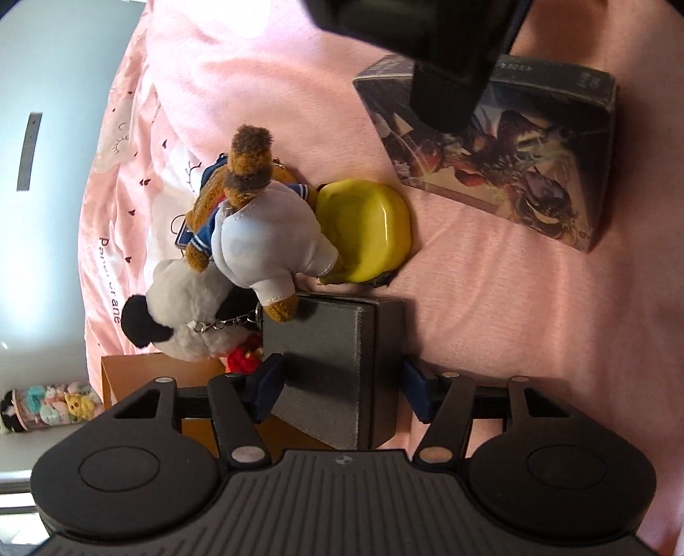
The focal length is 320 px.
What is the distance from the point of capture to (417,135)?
0.305ft

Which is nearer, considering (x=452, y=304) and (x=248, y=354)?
(x=452, y=304)

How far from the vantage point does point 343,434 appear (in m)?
0.122

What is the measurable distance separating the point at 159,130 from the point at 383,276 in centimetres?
32.9

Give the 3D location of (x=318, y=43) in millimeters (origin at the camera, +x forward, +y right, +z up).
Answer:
(115, -11, 111)

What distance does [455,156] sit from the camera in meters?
0.089

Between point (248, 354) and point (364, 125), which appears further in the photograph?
point (248, 354)

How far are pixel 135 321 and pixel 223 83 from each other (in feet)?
0.510

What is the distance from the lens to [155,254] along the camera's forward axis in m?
0.290

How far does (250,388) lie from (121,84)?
3.142ft

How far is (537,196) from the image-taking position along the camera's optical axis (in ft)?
0.254

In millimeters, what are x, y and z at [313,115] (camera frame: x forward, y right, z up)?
(142, -15, 85)

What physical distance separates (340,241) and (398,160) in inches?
1.75

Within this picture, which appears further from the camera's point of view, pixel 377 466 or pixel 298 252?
pixel 298 252

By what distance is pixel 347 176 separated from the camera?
14.4 centimetres

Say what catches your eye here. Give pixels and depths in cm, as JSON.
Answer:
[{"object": "glossy yellow dish", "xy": [367, 231], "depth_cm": 13.2}, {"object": "bed", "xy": [513, 321], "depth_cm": 10.0}, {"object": "matt grey box", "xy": [329, 364], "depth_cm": 12.6}]

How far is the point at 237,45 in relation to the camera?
139 mm

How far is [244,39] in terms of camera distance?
132 mm
